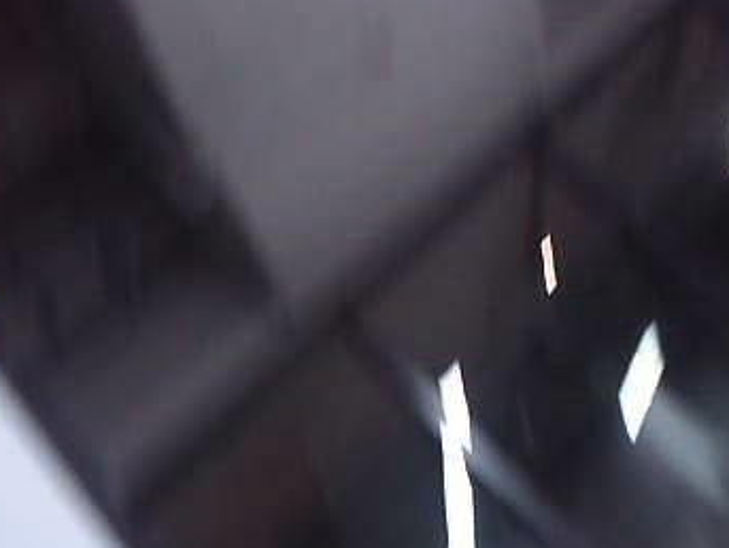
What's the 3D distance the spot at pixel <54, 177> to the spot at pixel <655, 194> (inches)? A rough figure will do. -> 79 in.
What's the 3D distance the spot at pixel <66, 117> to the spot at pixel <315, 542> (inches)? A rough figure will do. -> 58 in.
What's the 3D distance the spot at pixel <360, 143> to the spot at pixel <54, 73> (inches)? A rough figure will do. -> 36 in.
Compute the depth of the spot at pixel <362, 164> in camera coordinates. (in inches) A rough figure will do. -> 115 in.
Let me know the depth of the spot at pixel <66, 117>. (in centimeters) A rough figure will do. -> 291 cm.
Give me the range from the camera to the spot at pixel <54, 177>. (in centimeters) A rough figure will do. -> 303 cm.
